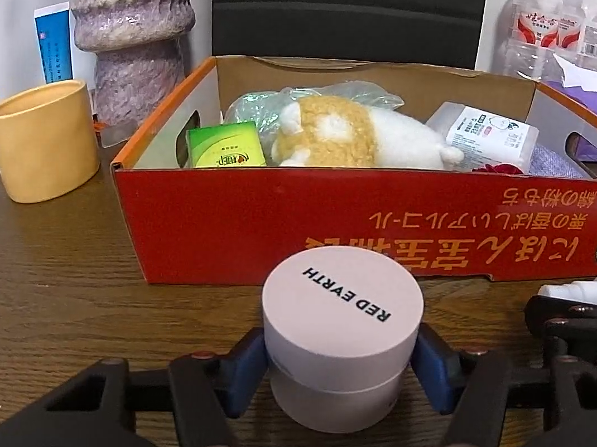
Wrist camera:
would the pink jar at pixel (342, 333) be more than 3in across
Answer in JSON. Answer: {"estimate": false}
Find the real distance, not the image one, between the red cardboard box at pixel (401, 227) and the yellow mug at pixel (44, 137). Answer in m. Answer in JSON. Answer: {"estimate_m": 0.268}
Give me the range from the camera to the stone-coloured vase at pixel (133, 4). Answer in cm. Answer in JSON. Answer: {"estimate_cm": 31.1}
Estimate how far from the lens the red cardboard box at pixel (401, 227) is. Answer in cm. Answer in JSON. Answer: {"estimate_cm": 19.5}
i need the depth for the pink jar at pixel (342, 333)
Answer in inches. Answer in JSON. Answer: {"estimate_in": 4.8}
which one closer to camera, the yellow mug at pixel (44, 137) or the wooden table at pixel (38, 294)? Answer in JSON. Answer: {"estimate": "wooden table"}
